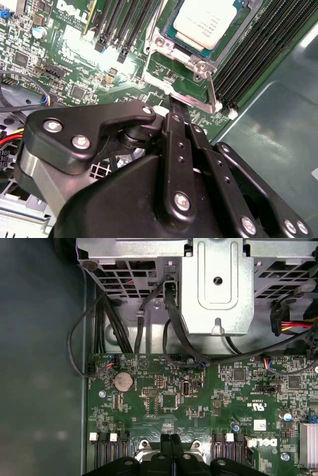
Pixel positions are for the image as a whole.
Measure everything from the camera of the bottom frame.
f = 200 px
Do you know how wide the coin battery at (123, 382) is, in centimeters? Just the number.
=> 2.2
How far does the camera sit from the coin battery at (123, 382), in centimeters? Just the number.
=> 20.6
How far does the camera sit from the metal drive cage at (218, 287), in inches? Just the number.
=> 5.1
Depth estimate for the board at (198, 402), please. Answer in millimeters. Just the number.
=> 209
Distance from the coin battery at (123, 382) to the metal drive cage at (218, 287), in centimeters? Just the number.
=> 13.0
